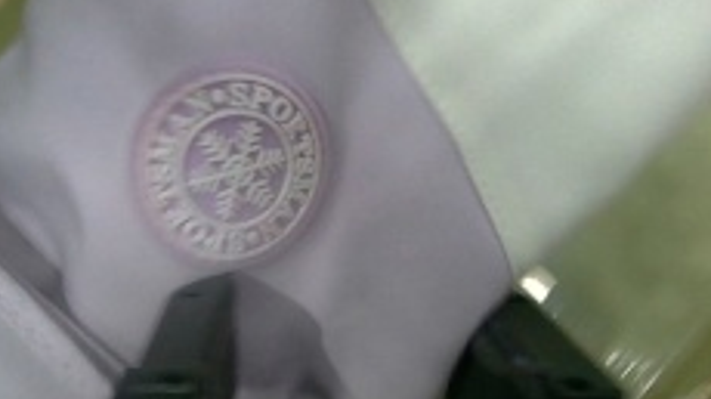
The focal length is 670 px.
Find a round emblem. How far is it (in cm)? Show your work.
Position in the image: (230, 143)
Opposite edges: (230, 72), (230, 261)
Span in pixels = 261 - 72 = 189 px
Physical span ≈ 2.5 cm
Depth = focal length * physical span / span in pixels = 670 * 2.5 / 189 = 8.9 cm
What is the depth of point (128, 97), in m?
0.088
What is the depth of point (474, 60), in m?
0.084
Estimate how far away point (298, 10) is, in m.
0.084
